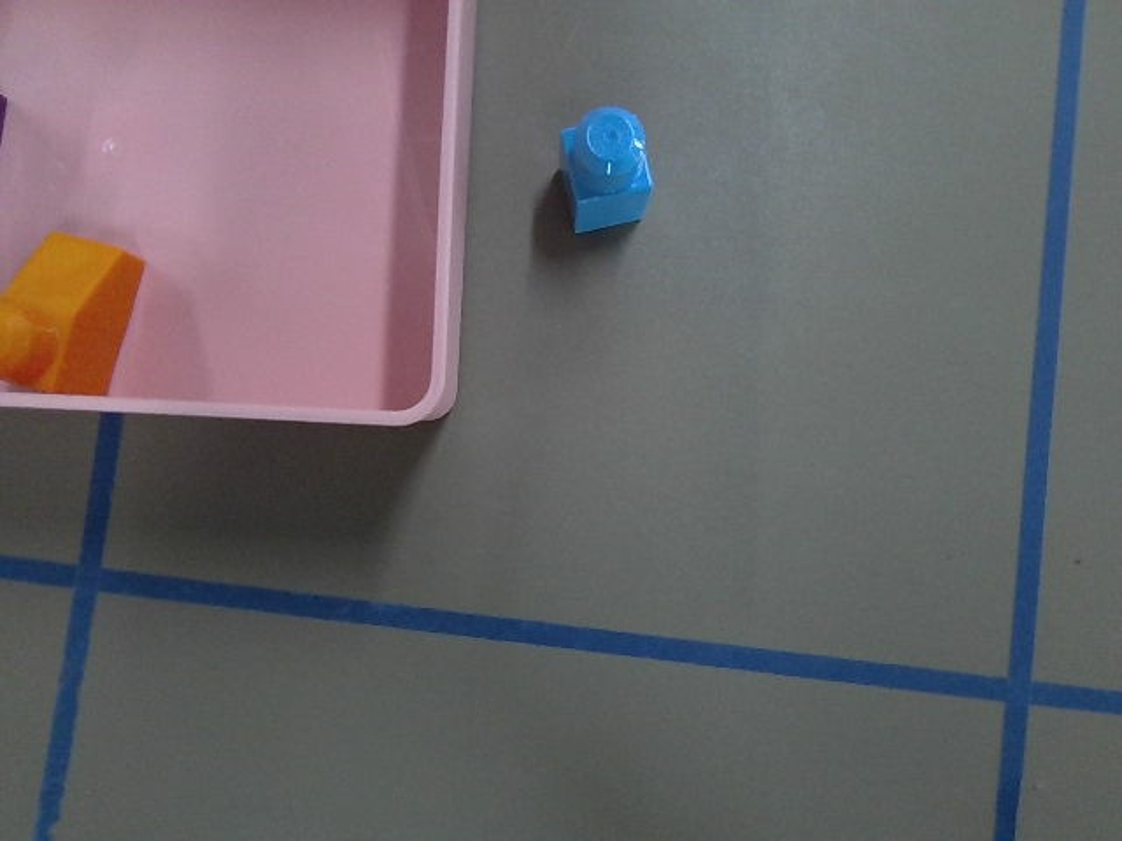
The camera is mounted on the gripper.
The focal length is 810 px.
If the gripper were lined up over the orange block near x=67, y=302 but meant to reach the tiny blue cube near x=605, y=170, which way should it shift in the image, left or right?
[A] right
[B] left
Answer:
[A] right
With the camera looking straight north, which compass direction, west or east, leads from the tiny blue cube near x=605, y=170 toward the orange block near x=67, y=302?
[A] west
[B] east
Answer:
[A] west
